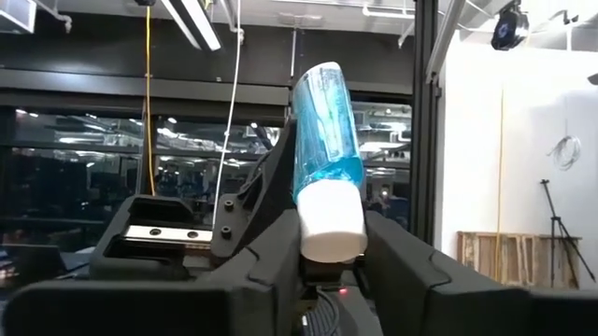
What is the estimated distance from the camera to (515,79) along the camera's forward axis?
324.7 centimetres

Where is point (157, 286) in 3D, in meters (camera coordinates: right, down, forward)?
(-0.017, 0.014, 0.036)

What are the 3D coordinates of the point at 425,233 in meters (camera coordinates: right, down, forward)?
(0.253, 0.128, 0.616)

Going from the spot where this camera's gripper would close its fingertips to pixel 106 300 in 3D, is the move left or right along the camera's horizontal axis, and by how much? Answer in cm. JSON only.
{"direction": "left", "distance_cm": 3.3}

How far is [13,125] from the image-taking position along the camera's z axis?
330.1 cm

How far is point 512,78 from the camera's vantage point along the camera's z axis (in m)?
3.248

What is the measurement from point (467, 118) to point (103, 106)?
392.6 cm

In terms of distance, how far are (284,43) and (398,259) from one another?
3397mm

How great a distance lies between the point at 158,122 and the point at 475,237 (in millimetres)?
3665

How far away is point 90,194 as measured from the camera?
3.291 m

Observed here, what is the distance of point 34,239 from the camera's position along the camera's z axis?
3241mm

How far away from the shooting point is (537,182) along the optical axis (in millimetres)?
3211

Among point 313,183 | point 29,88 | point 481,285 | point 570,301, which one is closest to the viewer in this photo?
point 570,301

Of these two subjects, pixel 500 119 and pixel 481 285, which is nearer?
pixel 481 285

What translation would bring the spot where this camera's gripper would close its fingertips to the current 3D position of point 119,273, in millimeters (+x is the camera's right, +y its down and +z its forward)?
(-97, 30, 33)

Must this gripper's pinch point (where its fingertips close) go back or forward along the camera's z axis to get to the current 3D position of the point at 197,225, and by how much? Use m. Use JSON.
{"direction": "forward", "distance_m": 0.079}

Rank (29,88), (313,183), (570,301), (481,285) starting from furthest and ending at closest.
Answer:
1. (29,88)
2. (313,183)
3. (481,285)
4. (570,301)

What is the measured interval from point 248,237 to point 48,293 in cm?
12.8

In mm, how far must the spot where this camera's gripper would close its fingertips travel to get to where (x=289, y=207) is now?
52

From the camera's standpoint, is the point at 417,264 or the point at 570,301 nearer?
the point at 570,301

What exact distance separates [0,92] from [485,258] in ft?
17.919

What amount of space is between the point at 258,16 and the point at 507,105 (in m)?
2.806

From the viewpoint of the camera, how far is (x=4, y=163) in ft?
10.756

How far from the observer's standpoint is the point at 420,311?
0.208 ft

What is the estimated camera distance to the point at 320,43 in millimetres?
3153

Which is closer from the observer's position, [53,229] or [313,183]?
[313,183]

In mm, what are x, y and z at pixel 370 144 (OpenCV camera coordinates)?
(727, -284, 3208)
